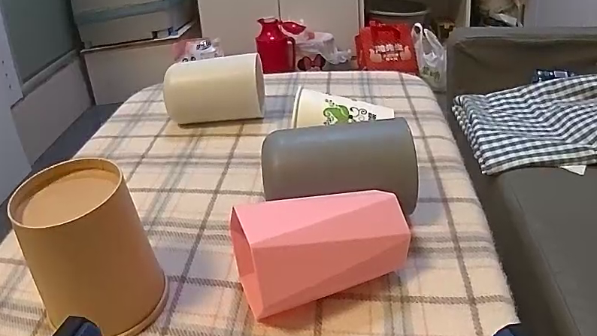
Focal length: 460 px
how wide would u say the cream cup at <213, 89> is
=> 67 mm
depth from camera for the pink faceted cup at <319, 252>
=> Around 244 mm.
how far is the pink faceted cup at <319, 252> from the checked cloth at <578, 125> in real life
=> Around 759 mm, point to point.
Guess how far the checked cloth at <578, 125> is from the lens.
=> Somewhere near 769 mm.
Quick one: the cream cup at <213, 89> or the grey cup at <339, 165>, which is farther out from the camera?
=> The cream cup is farther.
